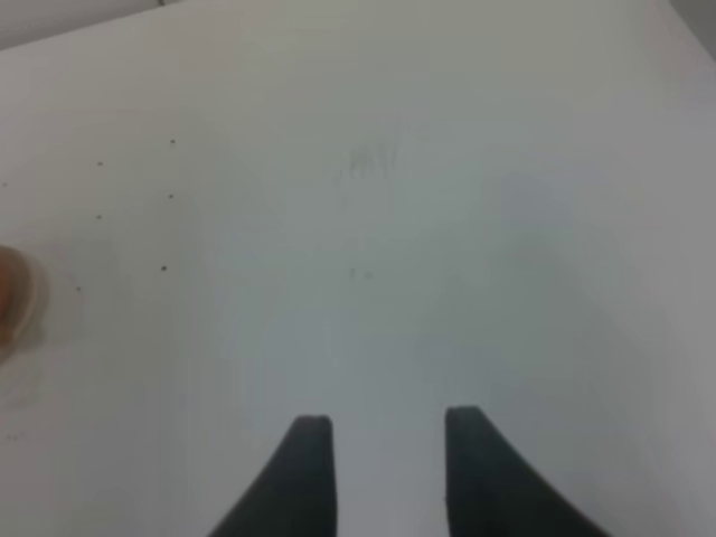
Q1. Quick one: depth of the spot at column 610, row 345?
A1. The camera is 15 in from the spot at column 610, row 345.

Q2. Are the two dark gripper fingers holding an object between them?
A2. No, nothing is between them.

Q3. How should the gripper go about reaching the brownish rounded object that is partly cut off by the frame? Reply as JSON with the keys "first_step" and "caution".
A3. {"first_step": "Move the camera left to bring the whole object into view", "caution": "Do not close the gripper until its full shape is visible"}

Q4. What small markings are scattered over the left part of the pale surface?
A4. Small dark specks

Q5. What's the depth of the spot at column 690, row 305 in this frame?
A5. About 15 in.

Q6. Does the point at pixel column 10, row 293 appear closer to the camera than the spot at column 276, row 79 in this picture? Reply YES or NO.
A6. YES

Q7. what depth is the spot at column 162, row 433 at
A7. The camera is 16 in from the spot at column 162, row 433.

